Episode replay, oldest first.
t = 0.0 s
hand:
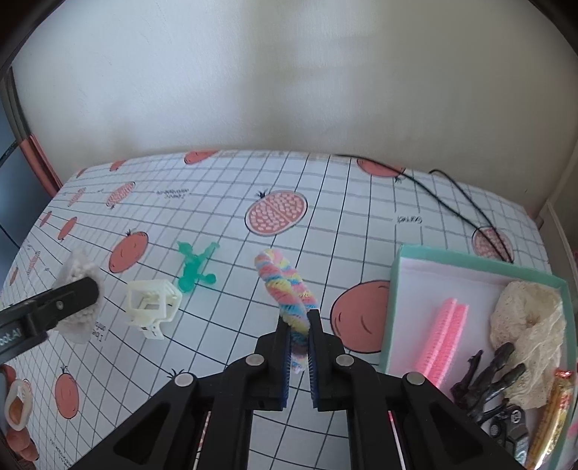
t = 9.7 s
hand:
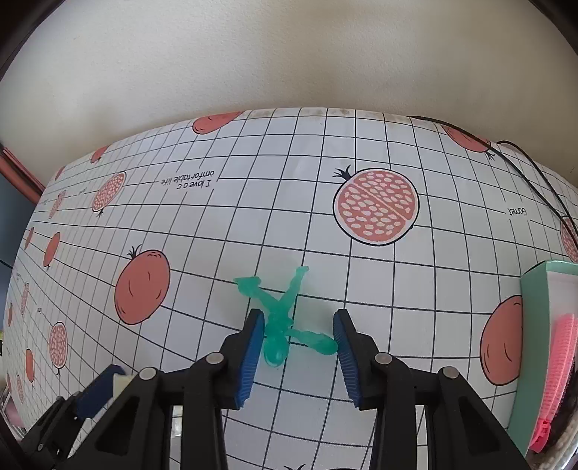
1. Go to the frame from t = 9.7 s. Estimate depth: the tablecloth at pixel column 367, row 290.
about 11.4 cm
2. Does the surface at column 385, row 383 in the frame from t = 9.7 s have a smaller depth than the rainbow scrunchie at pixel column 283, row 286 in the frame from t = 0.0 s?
yes
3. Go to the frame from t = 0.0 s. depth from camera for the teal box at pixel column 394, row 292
about 14.7 cm
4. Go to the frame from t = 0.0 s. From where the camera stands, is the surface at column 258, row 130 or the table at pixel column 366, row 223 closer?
the table at pixel column 366, row 223
